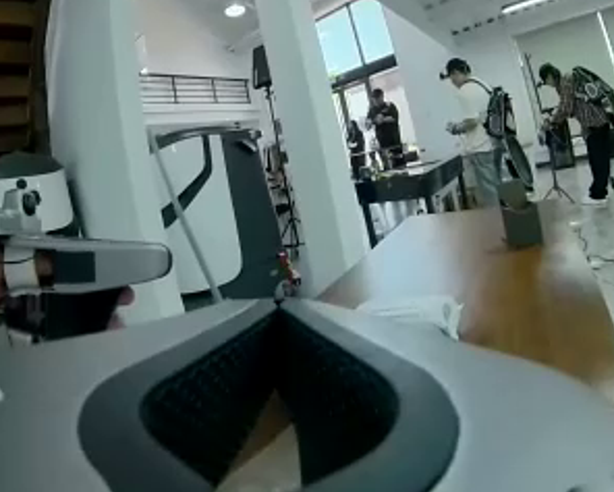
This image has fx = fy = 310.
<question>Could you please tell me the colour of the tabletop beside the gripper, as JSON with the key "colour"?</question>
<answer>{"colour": "brown"}</answer>
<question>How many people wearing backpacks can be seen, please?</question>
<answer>Two people</answer>
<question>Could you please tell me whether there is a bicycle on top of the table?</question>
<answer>No, there isn't.</answer>
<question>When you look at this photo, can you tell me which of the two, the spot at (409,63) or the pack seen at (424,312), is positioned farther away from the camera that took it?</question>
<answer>the spot at (409,63)</answer>
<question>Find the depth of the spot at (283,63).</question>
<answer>1418 mm</answer>
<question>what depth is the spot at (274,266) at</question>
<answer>1798 mm</answer>
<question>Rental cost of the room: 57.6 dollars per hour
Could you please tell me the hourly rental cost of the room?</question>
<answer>The room costs 57.6 dollars per hour to rent.</answer>
